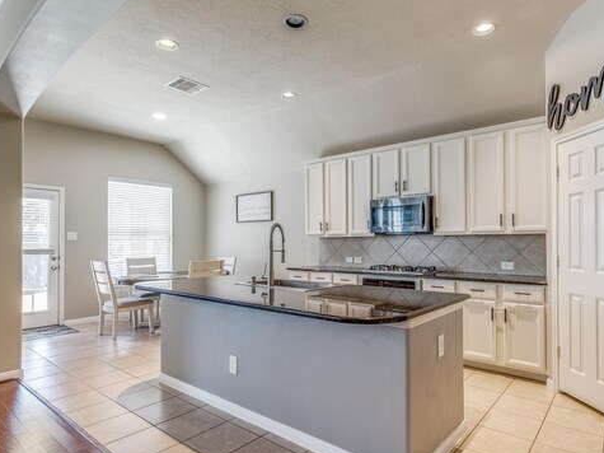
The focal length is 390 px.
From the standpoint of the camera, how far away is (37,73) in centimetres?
304

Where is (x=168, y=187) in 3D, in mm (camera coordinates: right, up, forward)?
(-2388, 700, 7287)

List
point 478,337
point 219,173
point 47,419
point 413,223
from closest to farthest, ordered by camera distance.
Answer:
point 47,419 < point 478,337 < point 413,223 < point 219,173

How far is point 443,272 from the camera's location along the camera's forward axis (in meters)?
4.27

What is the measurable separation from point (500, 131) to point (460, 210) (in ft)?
2.79

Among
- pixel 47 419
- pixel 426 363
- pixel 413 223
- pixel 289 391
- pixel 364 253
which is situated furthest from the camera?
pixel 364 253

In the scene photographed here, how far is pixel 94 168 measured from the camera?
6358 millimetres

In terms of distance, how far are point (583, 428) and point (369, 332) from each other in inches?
69.1

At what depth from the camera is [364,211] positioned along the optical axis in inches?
190

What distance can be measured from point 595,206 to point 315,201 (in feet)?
11.0

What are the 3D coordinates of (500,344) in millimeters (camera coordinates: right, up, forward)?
(1813, -1072, 3413)

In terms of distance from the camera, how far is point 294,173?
6198 mm

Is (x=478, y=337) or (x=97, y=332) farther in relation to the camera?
(x=97, y=332)

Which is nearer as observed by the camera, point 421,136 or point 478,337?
point 478,337

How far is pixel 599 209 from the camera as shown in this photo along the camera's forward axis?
2614 millimetres

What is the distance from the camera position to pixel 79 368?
13.2ft

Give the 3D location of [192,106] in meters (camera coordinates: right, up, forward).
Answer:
(-1.36, 1.51, 5.06)

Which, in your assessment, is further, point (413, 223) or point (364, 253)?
point (364, 253)

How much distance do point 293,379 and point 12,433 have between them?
6.32 feet

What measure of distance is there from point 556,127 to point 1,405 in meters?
4.93

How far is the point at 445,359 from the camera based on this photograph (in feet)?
7.36

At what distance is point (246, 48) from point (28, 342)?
173 inches

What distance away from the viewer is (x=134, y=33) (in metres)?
3.25
